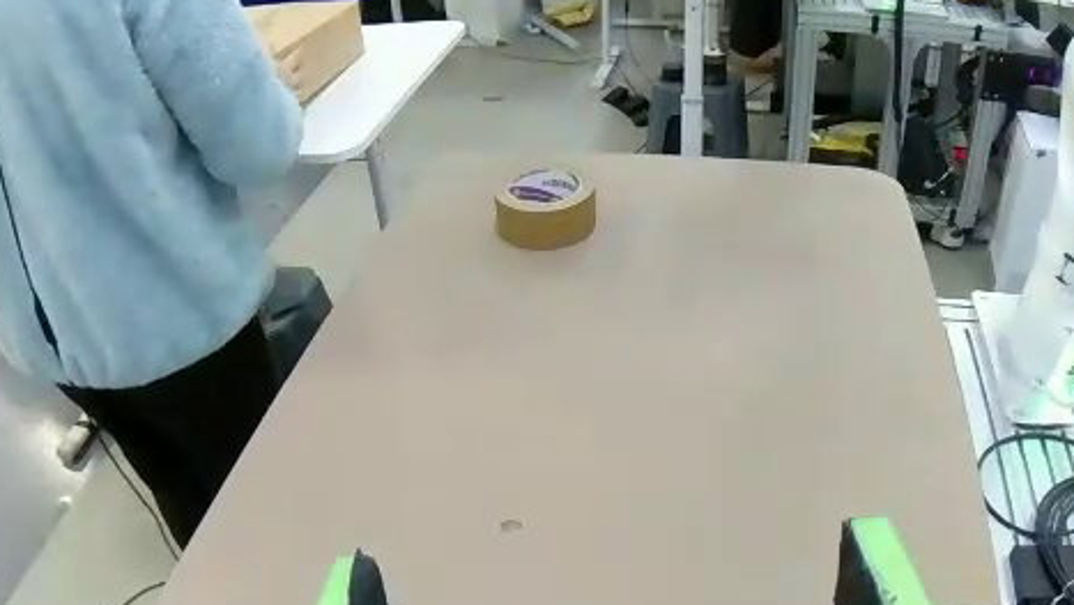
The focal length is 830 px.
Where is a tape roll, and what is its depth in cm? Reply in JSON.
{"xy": [543, 208], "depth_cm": 85.2}
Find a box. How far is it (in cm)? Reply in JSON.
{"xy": [323, 31], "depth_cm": 131.8}
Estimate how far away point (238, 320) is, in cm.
86.4
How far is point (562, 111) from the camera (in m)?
3.40
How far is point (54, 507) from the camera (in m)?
1.75
